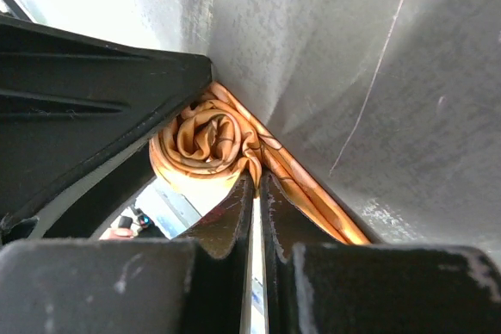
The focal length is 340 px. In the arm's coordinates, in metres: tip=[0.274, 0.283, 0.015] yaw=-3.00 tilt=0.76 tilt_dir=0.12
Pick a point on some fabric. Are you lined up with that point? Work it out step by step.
Fabric: at (214, 140)
Spot straight below the gripper: (266, 169)
Offset right in the picture ≈ -0.015 m
Offset up in the picture ≈ 0.019 m
Picture right, in the arm's axes = (cos(yaw), sin(yaw)) = (cos(-3.00), sin(-3.00)) = (-0.990, -0.141)
Picture up, in the arm's axes = (-sin(yaw), cos(yaw)) = (0.141, -0.990)
Move = offset right × picture right + offset up × picture up = -0.015 × (-0.990, -0.141) + 0.019 × (0.141, -0.990) = (0.018, -0.017) m
Target = tip + move = (0.274, 0.283) + (0.018, -0.017) = (0.292, 0.266) m
Distance to move = √(0.018² + (-0.017)²) = 0.025 m
Lined up (within 0.02 m)? 0.025 ≥ 0.02, so no
